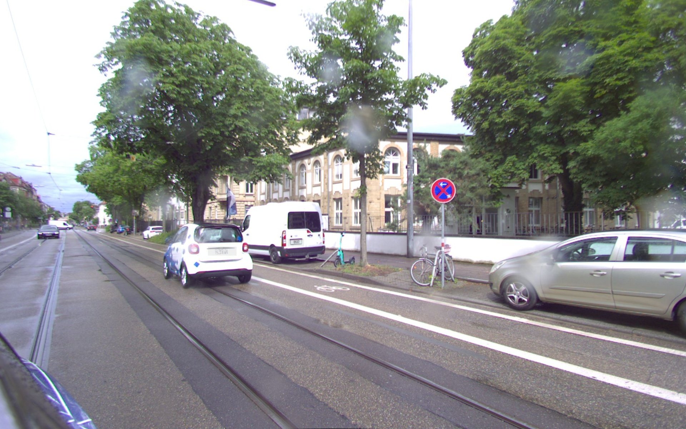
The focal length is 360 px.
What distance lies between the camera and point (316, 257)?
15.3 meters

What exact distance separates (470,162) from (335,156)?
12846mm

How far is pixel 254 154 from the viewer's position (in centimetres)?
2208

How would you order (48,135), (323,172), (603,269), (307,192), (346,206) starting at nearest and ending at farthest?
1. (603,269)
2. (48,135)
3. (346,206)
4. (323,172)
5. (307,192)

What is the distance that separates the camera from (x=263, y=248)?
8.32 m

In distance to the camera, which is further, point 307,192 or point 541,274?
point 307,192

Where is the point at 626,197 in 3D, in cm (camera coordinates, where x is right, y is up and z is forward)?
(1262, 65, 1556)

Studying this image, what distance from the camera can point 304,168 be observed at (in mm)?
34215

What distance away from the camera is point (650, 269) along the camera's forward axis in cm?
509

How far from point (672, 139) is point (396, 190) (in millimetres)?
15458

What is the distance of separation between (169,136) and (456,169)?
65.8 feet

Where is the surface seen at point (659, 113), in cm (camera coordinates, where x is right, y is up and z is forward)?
(1167, 350, 1292)

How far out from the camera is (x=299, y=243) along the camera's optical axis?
14.2 m

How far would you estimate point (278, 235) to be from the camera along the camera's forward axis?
1407 centimetres

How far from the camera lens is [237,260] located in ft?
25.5

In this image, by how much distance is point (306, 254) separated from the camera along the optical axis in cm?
1423

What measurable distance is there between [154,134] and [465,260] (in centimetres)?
2666

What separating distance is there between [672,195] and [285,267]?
615 inches

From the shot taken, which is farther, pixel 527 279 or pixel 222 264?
pixel 222 264

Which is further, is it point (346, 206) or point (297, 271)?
point (346, 206)

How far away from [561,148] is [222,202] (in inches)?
1698

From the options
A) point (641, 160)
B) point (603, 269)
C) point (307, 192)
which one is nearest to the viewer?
point (603, 269)

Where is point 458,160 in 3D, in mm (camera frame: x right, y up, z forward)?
(6760, 2849, 19861)
